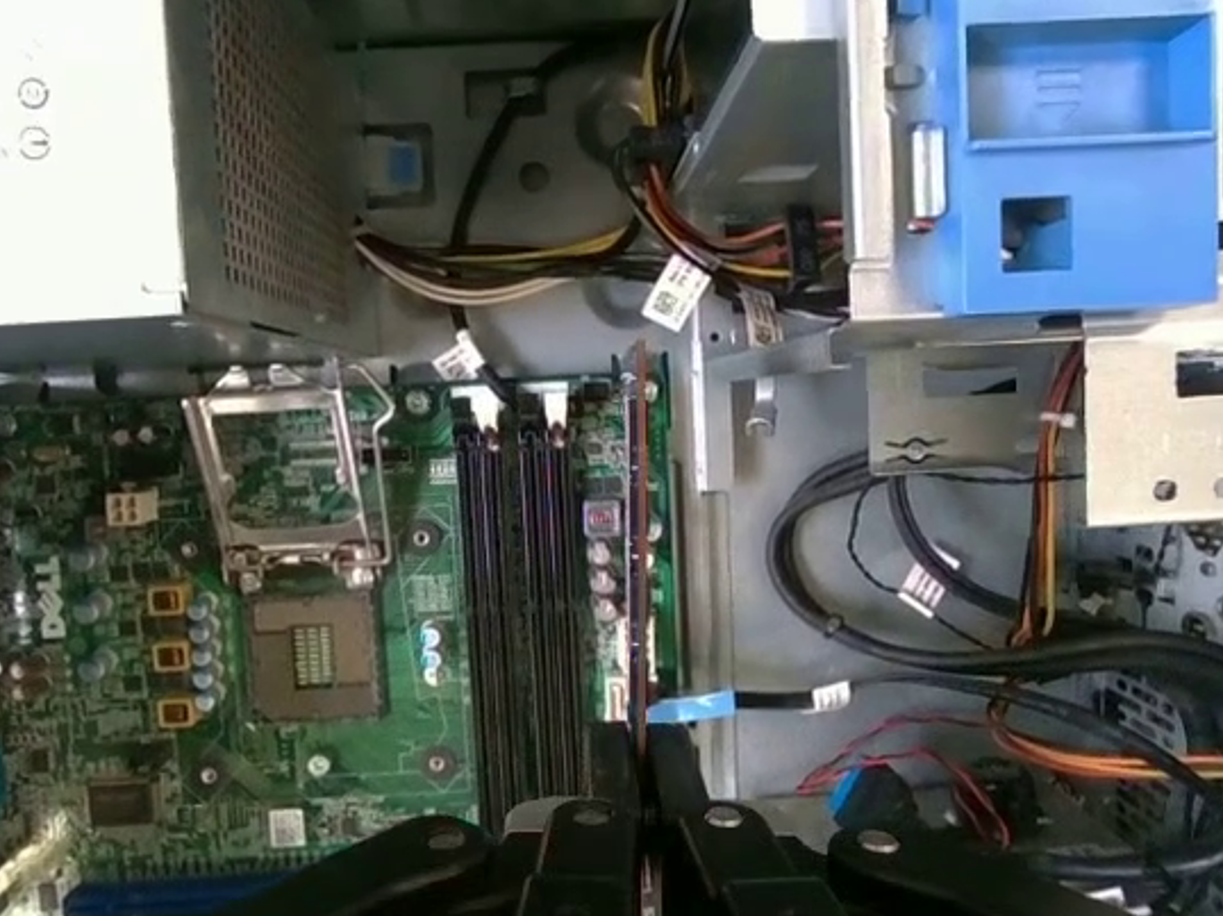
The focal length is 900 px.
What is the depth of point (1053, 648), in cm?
26.3
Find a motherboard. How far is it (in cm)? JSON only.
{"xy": [189, 730], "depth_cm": 29.4}
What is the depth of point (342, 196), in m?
0.256
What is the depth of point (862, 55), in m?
0.134
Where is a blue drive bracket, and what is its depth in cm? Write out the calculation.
Position in the image: (1058, 110)
Endpoints: (896, 117), (1217, 117)
Size in the image = 1217 − 896 = 321 px
Actual size ≈ 4.6 cm
Distance = focal length × actual size / size in the image = 900 × 4.6 / 321 = 12.9 cm
